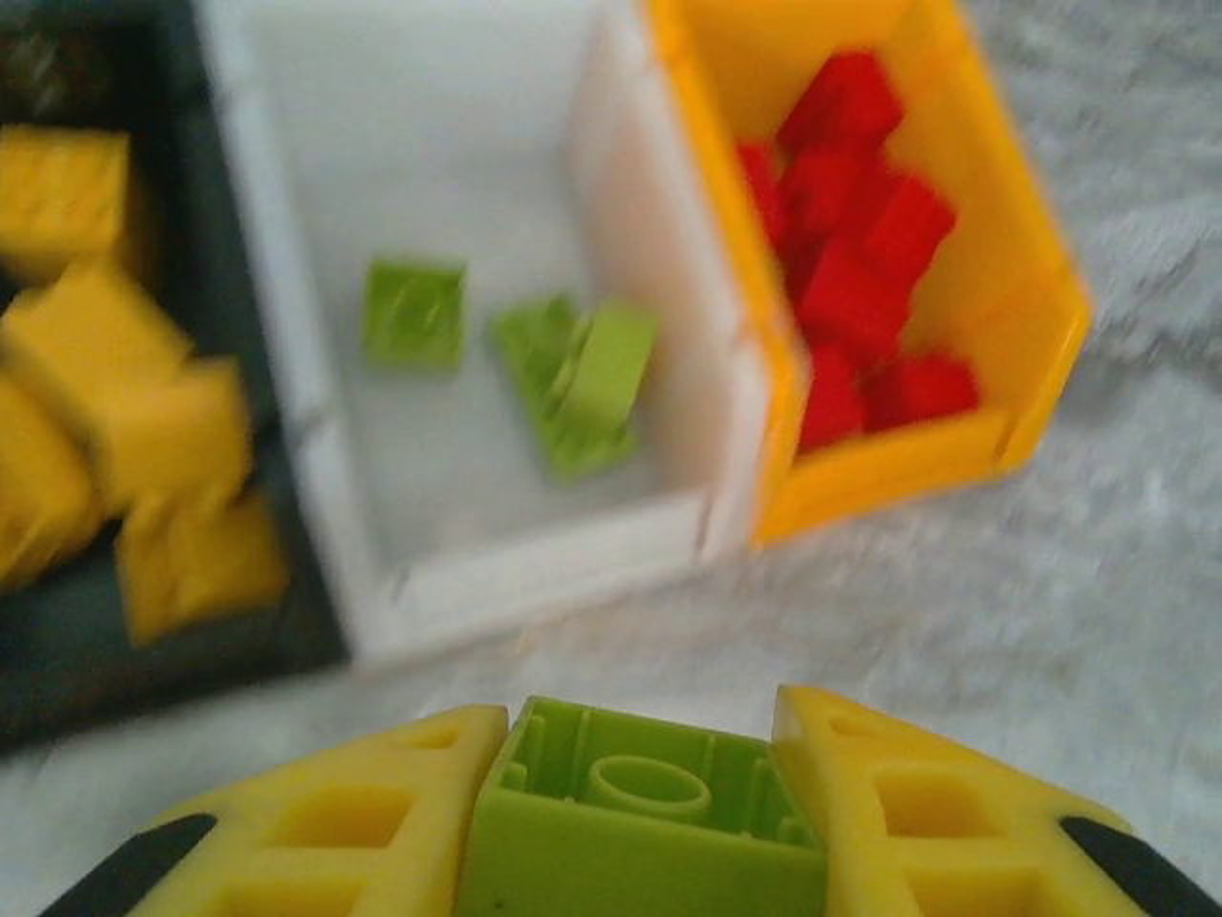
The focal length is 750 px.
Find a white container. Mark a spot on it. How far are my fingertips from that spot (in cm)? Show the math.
Where the fingertips would meet: at (630, 741), depth ≈ 9.3 cm
White container: at (503, 134), depth ≈ 27.2 cm
Ahead = object depth - fingertip depth = 27.2 - 9.3 = 17.9 cm
Right of the fingertips ≈ -4.4 cm
Down from the fingertips ≈ -15.3 cm
Total distance = sqrt(ahead^2 + right^2 + down^2) = sqrt(17.9^2 + (-4.4)^2 + (-15.3)^2) = 24.0 cm
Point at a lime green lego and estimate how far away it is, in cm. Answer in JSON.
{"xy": [608, 812], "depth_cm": 5.7}
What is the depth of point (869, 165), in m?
0.285
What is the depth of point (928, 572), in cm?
29.4
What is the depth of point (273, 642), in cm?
19.1
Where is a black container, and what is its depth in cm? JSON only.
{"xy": [128, 62], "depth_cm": 19.4}
